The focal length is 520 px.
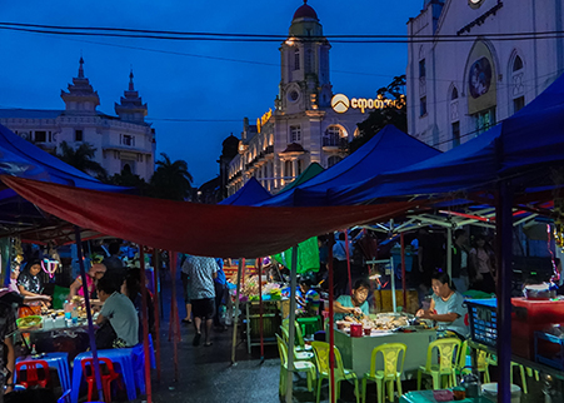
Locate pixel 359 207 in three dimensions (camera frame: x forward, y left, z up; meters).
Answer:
(4.24, -0.63, -0.05)

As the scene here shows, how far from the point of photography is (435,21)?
30133 mm

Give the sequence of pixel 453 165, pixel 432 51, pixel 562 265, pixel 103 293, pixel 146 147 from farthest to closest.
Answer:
pixel 146 147, pixel 432 51, pixel 562 265, pixel 103 293, pixel 453 165

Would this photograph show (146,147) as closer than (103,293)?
No

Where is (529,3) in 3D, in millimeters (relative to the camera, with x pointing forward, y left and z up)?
(21730, -10354, 8272)

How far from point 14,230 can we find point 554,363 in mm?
7129

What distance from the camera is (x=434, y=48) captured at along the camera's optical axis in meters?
29.5

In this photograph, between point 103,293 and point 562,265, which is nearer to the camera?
point 103,293

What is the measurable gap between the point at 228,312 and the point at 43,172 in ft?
33.8

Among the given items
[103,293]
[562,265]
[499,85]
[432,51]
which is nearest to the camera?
[103,293]

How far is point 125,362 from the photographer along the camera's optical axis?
782 centimetres

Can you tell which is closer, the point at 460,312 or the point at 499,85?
the point at 460,312

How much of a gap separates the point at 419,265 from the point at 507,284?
16329 mm

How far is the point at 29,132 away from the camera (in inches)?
2386

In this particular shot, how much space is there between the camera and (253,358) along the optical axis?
10.2m

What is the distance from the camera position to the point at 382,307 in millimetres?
10790

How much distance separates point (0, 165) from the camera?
263cm

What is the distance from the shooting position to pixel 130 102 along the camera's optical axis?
238 ft

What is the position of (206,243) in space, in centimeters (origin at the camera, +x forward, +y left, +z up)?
(418, 59, -33)

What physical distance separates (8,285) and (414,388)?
25.4 ft

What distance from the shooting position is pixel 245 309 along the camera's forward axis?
11.5 m

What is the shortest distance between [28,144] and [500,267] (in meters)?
6.16

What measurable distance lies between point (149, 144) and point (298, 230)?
223ft
